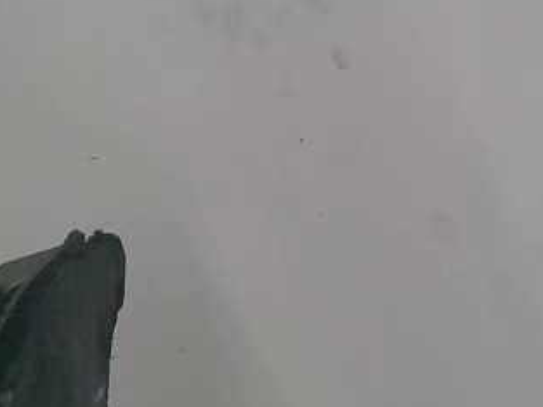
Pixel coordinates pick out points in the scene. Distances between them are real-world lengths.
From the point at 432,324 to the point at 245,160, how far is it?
0.215ft

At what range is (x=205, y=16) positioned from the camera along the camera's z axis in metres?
0.184

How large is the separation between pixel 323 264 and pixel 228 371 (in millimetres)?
40

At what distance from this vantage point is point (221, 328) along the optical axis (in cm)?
14.7

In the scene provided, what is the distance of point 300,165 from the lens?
18.1 centimetres

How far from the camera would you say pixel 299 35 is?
198 millimetres

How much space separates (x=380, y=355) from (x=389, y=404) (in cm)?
1.2

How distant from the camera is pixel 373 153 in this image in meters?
0.195

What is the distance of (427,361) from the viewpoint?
0.570 ft

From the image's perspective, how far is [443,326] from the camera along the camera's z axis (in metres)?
0.180

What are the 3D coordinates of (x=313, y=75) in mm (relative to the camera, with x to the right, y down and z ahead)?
(12, -37, 195)

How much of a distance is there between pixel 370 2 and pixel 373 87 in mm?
33

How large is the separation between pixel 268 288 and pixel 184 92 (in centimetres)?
5.4

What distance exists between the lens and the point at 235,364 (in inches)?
5.70

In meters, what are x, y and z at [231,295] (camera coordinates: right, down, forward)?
(-0.009, 0.020, 0.153)

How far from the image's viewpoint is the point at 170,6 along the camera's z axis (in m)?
0.180

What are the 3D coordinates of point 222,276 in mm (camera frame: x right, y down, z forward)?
(-11, 16, 153)
